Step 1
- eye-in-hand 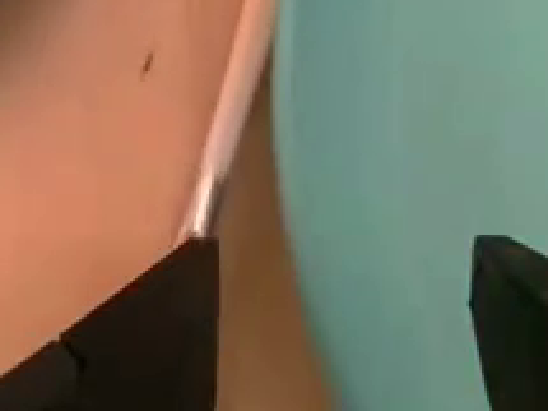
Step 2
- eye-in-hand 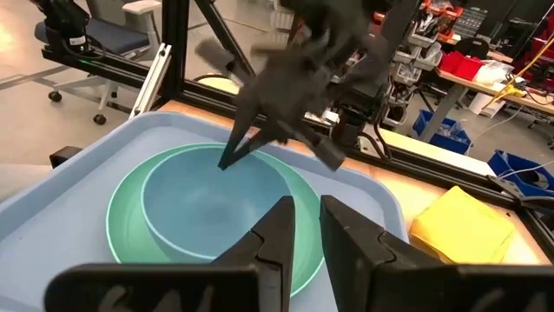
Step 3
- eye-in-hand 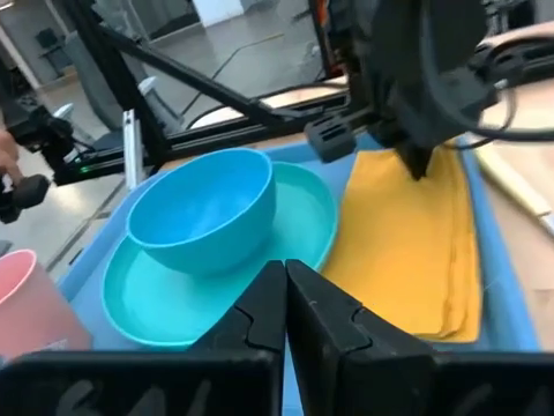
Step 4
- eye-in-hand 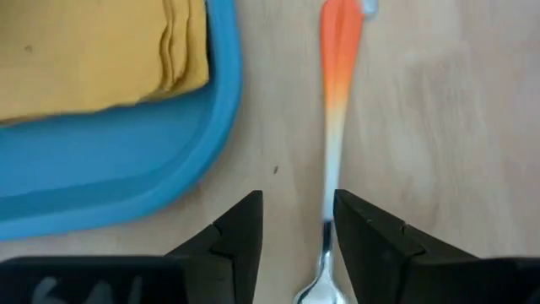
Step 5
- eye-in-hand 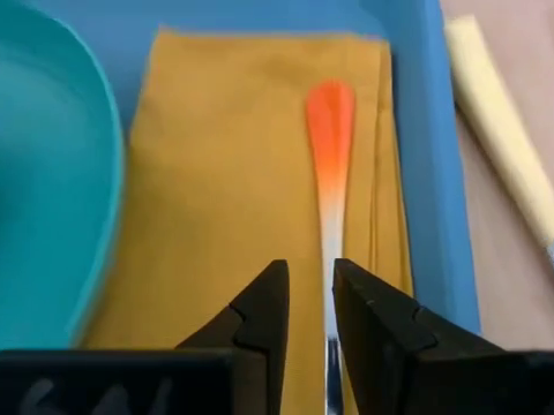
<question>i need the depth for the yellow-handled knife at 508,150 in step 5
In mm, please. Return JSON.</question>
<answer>{"value_mm": 152}</answer>
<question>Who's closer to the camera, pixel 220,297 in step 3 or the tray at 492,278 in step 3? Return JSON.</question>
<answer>{"value": "tray at 492,278 in step 3"}</answer>
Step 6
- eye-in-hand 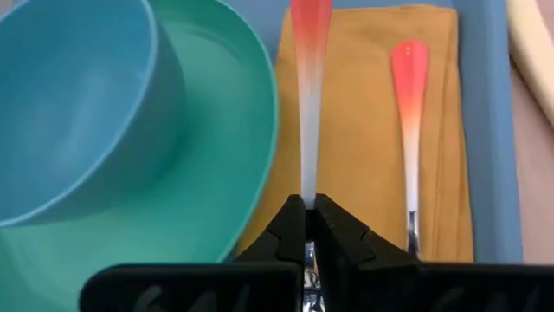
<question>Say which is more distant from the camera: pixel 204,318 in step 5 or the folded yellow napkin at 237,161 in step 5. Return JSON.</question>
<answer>{"value": "folded yellow napkin at 237,161 in step 5"}</answer>
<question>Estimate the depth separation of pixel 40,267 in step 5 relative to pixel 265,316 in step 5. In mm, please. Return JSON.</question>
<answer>{"value_mm": 73}</answer>
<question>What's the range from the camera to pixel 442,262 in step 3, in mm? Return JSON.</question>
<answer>{"value_mm": 291}</answer>
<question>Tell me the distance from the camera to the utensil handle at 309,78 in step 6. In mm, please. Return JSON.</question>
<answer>{"value_mm": 105}</answer>
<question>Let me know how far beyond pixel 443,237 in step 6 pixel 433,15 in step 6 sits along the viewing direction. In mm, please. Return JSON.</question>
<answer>{"value_mm": 39}</answer>
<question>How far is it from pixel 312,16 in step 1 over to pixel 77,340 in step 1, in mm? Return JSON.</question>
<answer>{"value_mm": 79}</answer>
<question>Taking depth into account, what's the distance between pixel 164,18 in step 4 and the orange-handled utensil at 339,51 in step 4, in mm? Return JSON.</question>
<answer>{"value_mm": 87}</answer>
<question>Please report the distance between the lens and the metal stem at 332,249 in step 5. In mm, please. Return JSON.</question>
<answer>{"value_mm": 136}</answer>
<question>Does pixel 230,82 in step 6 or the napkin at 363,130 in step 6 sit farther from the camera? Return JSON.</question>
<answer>{"value": "pixel 230,82 in step 6"}</answer>
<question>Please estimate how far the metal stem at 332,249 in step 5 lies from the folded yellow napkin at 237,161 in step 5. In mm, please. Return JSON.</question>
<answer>{"value_mm": 55}</answer>
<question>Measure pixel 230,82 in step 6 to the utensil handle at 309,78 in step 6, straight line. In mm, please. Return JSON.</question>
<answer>{"value_mm": 106}</answer>
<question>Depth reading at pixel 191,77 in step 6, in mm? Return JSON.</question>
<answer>{"value_mm": 210}</answer>
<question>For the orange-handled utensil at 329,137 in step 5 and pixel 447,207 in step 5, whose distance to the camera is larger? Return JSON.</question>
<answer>{"value": "orange-handled utensil at 329,137 in step 5"}</answer>
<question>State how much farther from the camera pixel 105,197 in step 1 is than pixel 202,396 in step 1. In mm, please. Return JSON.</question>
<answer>{"value_mm": 49}</answer>
